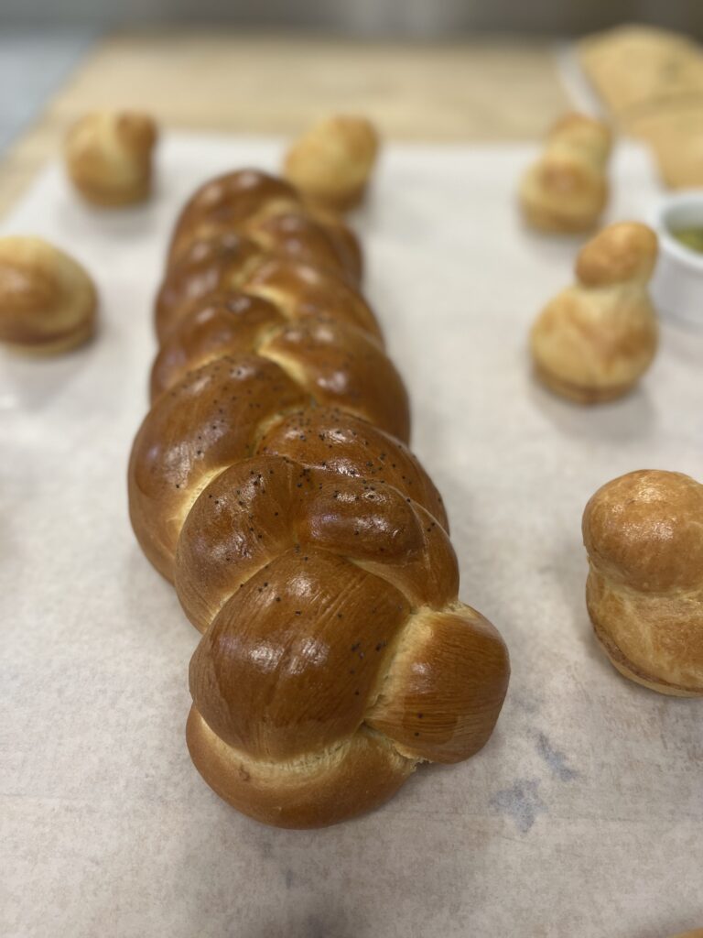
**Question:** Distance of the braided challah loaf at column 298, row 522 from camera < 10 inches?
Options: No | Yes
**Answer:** No

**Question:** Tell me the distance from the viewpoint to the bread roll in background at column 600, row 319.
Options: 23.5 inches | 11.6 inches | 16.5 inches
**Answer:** 23.5 inches

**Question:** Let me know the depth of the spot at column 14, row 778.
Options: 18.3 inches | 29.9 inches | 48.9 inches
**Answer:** 18.3 inches

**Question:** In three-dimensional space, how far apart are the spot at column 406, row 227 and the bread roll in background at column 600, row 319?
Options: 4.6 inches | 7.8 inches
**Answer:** 7.8 inches

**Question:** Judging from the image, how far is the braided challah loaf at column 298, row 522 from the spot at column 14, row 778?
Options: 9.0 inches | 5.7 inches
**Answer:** 5.7 inches

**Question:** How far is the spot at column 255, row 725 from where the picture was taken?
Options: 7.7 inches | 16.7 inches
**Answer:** 16.7 inches

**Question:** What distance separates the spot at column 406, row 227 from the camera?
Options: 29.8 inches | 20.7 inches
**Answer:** 29.8 inches

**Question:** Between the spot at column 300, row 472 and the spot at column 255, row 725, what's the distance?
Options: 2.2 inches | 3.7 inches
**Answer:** 3.7 inches

